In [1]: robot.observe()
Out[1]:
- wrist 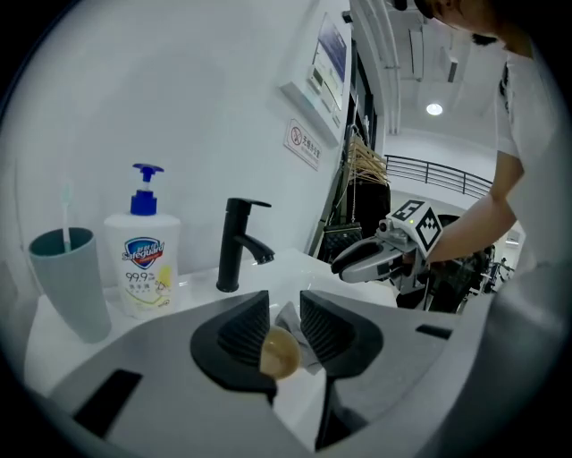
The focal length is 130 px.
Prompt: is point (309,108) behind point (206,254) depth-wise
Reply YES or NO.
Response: YES.

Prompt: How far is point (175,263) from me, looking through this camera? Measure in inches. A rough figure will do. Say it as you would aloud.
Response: Six inches.

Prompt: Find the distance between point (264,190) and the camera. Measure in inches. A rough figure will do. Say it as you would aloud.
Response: Fifteen inches.

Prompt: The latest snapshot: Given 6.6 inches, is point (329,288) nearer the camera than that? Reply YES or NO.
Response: NO.

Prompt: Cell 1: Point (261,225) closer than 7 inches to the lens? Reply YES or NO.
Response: NO.

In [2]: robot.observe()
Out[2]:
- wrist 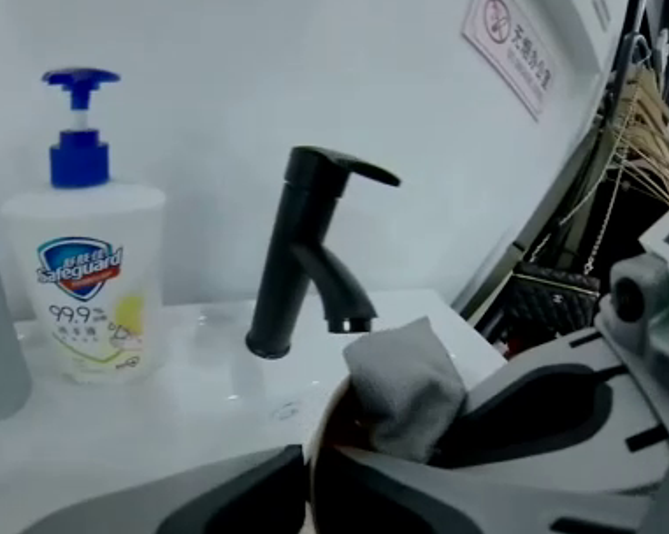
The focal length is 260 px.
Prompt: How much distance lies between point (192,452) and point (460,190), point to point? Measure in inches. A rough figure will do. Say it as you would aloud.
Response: Nineteen inches.

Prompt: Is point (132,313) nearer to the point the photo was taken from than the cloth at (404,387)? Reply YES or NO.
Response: NO.

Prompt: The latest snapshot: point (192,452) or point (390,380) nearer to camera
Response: Point (390,380).

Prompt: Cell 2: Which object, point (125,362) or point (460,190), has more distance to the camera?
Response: Point (460,190).

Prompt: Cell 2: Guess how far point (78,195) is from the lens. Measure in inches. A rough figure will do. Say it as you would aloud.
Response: Four inches.

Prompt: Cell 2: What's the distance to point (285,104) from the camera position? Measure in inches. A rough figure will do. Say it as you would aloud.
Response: Nine inches.

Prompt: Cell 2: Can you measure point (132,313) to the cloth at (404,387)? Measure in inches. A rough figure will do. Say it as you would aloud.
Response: Six inches.

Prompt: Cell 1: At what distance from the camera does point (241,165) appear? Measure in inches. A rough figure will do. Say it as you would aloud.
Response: Twelve inches.

